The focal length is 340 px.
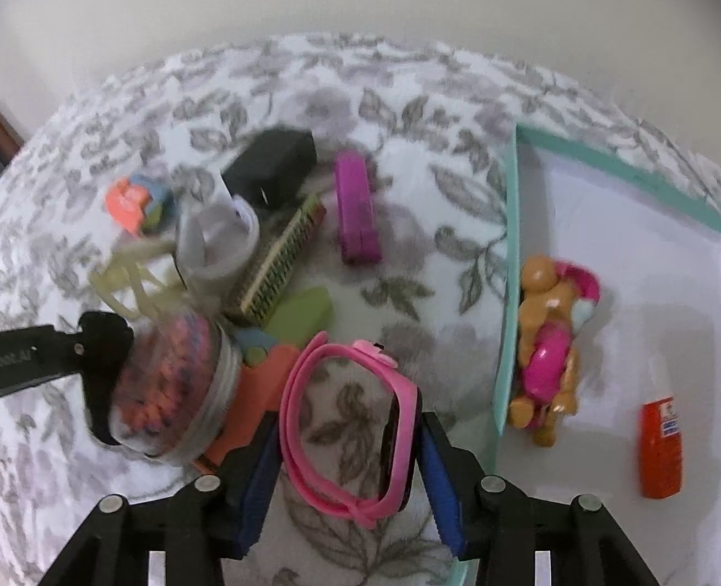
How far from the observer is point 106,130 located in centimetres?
29.7

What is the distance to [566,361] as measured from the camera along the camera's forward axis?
108 millimetres

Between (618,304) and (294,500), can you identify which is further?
(618,304)

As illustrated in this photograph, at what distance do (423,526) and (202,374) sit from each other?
0.113 m

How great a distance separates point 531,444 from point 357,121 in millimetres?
234

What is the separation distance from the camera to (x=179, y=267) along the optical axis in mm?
153

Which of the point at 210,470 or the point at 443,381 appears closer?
the point at 210,470

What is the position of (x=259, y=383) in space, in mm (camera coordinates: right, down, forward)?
(-42, 37, 134)

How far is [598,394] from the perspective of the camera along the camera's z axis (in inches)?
5.33

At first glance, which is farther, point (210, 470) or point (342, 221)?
point (342, 221)

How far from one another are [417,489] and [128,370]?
0.460 feet

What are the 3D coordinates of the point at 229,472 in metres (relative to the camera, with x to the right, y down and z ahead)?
(-0.035, 0.047, 0.076)

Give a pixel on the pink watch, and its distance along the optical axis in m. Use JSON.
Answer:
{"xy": [357, 433], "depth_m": 0.141}

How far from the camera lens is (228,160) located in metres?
0.227

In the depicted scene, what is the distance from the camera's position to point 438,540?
0.116m

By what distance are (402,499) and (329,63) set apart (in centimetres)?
35.7

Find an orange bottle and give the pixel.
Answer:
(662, 446)

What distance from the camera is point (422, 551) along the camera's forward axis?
0.115 m

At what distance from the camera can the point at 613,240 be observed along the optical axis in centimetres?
17.3
